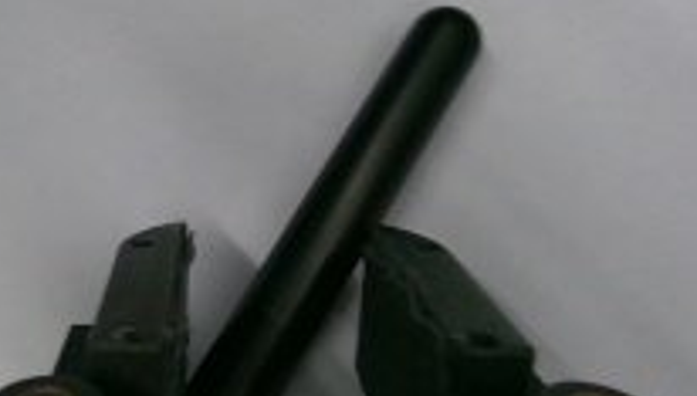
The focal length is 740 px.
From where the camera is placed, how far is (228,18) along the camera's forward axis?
0.418 ft

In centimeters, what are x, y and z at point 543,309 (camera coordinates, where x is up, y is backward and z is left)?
(-1.7, -11.8, -2.9)

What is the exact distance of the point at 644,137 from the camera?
0.13m

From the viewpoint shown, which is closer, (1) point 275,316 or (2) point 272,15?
(1) point 275,316

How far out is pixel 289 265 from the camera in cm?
10.7

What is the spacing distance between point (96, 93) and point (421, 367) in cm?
7.7

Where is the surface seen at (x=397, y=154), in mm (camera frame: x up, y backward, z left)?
(7, -114, -7)

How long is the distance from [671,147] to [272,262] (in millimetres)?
67

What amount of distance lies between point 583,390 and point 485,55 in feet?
0.24

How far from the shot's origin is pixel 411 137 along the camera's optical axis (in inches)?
4.56

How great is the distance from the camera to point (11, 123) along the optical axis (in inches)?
4.60

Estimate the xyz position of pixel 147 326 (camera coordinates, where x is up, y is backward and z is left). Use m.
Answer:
(-0.013, -0.071, 0.020)

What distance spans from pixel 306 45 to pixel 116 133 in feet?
0.12

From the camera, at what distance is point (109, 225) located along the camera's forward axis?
11.4 centimetres

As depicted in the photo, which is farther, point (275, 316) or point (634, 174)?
point (634, 174)

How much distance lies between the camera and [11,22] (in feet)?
0.40

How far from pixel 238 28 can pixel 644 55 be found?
0.07m

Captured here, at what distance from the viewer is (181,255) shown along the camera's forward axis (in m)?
0.09

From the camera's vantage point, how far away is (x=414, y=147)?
0.12 meters
